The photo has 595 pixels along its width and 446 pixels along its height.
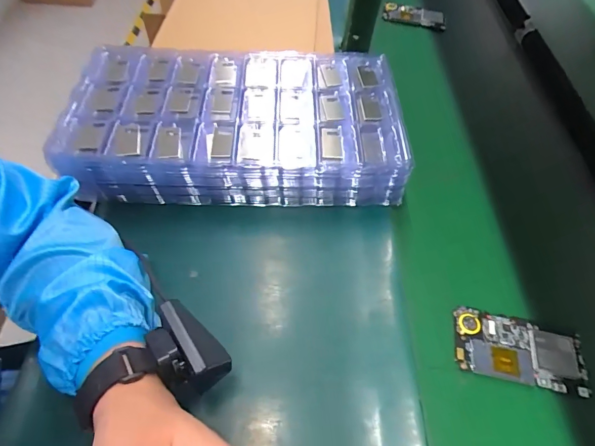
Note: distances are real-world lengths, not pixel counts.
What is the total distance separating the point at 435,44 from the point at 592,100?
47.0cm

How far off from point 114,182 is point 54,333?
187 mm

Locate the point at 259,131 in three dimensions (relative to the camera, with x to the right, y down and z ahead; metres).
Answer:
(-0.043, -0.104, 0.426)

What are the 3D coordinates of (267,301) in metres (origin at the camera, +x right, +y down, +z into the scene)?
(-0.030, 0.081, 0.387)

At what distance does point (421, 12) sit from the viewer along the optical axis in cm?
71.2

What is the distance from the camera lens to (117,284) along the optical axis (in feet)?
0.990

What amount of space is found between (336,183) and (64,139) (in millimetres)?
309

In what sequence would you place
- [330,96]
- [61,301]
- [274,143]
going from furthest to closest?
[330,96], [274,143], [61,301]

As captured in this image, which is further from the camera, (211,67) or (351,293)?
(211,67)

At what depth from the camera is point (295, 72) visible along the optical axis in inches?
20.44

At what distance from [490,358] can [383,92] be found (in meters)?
0.320

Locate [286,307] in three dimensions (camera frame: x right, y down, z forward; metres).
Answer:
(-0.011, 0.086, 0.383)

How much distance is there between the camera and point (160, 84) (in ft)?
1.541

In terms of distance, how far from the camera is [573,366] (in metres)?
0.360

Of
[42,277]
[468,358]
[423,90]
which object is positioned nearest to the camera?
[42,277]

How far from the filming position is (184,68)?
1.658 feet

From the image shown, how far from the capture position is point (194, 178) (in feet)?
1.333

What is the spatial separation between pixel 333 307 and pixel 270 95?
266 millimetres

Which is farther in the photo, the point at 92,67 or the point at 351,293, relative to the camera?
the point at 92,67

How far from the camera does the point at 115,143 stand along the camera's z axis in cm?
41.5

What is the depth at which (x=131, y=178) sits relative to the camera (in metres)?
0.407

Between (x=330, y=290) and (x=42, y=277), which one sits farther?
(x=330, y=290)

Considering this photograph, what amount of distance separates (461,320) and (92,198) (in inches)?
16.86
